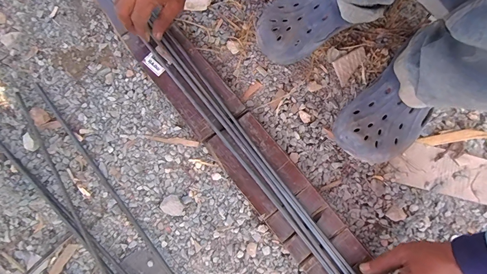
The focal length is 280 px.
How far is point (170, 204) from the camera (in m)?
0.436
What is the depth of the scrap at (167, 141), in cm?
46.8
